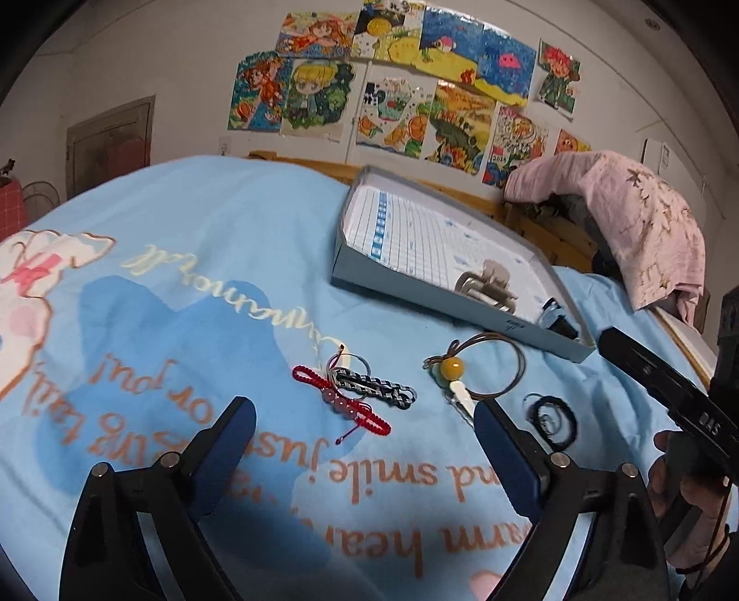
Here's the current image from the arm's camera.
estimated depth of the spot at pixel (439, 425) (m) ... 0.17
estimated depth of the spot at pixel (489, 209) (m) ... 1.03
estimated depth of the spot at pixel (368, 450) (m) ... 0.15
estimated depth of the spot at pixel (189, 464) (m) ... 0.06
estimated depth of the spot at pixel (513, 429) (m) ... 0.08
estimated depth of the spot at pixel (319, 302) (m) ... 0.22
